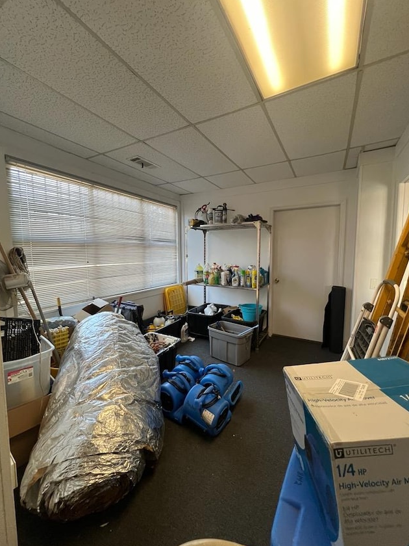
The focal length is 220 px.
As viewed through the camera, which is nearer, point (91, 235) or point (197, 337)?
point (91, 235)

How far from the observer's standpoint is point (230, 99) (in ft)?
5.10

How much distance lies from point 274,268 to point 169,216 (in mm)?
2120

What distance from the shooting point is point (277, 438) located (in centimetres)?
168

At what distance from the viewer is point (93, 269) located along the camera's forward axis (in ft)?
9.15

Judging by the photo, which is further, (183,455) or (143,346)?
(143,346)

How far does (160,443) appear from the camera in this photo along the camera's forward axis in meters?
1.44

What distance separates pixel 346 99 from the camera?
1554 mm

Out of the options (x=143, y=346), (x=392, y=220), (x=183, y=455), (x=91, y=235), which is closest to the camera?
(x=183, y=455)

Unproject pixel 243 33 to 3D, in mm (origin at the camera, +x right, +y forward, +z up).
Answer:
(200, 1104, 1215)

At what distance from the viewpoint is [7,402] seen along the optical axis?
1.42m

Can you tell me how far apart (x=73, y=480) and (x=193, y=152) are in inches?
109

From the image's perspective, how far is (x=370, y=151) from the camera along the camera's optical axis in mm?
2392

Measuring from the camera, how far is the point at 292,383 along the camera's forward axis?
60cm

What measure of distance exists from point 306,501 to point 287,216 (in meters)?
3.37

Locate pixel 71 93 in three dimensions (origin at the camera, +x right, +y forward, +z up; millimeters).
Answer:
(-907, 1484, 1227)

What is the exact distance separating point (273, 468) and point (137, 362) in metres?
1.18

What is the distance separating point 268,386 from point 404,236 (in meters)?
1.81

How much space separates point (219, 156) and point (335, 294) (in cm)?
233

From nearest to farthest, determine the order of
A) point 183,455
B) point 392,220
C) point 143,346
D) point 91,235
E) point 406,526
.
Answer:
point 406,526
point 183,455
point 143,346
point 392,220
point 91,235

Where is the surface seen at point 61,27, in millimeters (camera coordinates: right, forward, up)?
(-689, 1052, 1186)

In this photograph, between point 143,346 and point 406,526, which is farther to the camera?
point 143,346

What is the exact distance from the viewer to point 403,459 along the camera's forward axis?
1.35 feet
